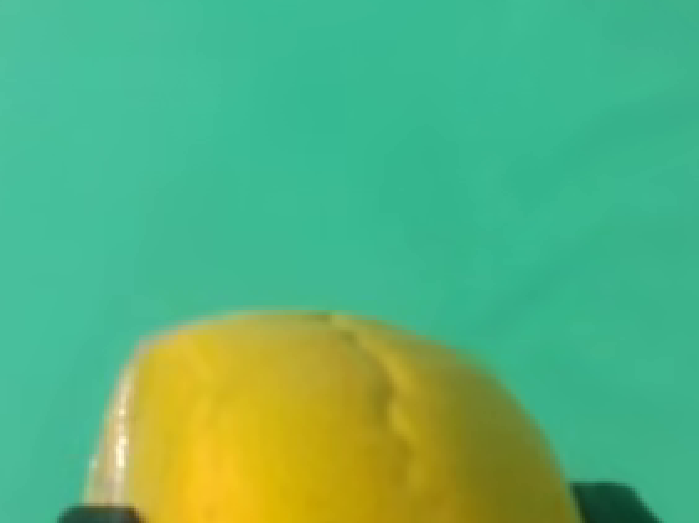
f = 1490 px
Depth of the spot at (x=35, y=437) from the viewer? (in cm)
Maybe 59.2 centimetres.

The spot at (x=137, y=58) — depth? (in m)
Depth: 0.613 metres.

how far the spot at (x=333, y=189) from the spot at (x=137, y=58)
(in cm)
Roughly 16.7 centimetres in a straight line.

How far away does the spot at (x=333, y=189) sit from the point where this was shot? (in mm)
The camera is 482 millimetres from the spot at (x=333, y=189).

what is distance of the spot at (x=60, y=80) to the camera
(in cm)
Maybe 66.8 centimetres.

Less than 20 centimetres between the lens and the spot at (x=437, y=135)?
Nope

